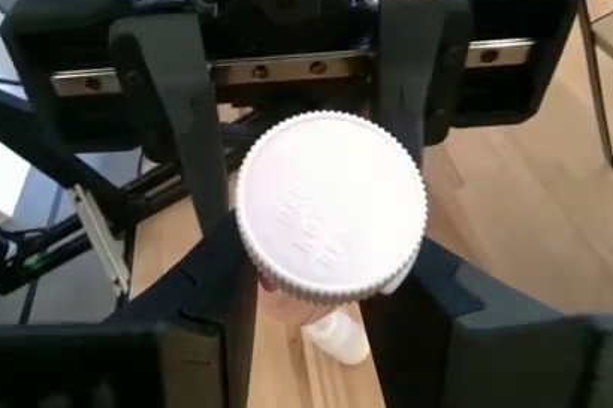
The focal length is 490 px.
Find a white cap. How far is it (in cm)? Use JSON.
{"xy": [331, 189], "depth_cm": 6.9}
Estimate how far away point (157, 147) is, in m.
0.156
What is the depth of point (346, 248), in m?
0.065
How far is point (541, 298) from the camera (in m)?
0.353
